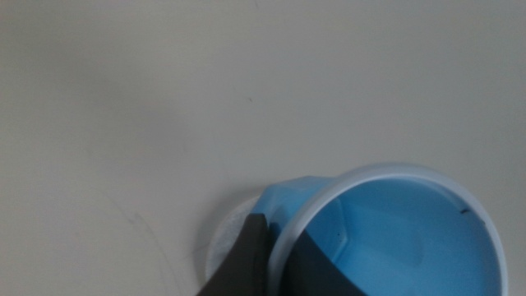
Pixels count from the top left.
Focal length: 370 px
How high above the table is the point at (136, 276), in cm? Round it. 0
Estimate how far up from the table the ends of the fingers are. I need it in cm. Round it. 12
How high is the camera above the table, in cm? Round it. 24
